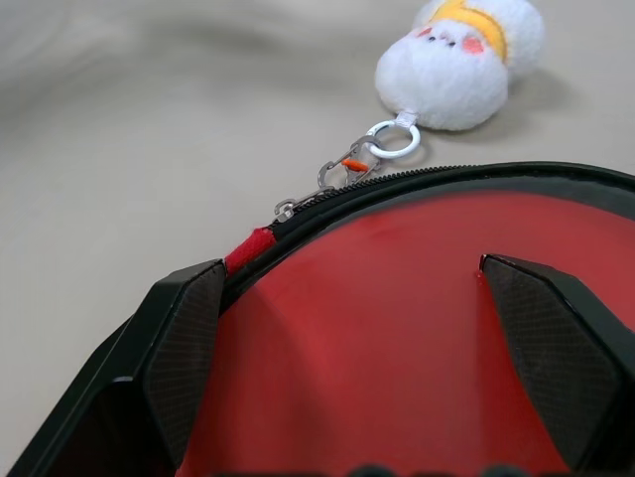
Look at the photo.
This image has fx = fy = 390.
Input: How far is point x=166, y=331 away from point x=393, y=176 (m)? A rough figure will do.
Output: 0.08 meters
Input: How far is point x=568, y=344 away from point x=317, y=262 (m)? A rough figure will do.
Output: 0.06 meters
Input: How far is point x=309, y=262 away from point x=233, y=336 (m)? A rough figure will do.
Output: 0.03 meters
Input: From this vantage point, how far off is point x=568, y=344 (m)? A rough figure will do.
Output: 0.07 meters
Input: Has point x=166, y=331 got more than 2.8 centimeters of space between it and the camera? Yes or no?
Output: Yes
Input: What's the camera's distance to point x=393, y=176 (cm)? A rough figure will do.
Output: 12 centimeters
